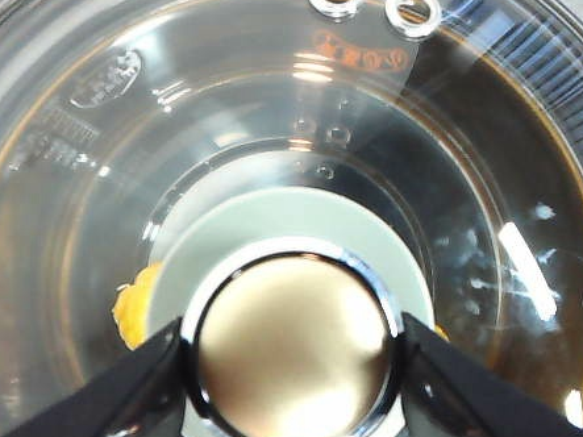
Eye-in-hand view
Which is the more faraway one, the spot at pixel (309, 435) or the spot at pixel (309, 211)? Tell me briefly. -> I think the spot at pixel (309, 211).
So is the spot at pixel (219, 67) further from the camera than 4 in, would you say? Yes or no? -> Yes
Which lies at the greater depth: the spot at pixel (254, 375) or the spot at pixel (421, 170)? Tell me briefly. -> The spot at pixel (421, 170) sits farther back.
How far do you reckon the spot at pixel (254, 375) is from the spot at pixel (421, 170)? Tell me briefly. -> 5.1 in
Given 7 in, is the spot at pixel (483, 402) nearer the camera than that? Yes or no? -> Yes
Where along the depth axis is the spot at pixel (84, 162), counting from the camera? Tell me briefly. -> That's 8.0 in.
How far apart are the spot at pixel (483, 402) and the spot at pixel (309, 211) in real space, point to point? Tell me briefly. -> About 2.4 in, straight-line.
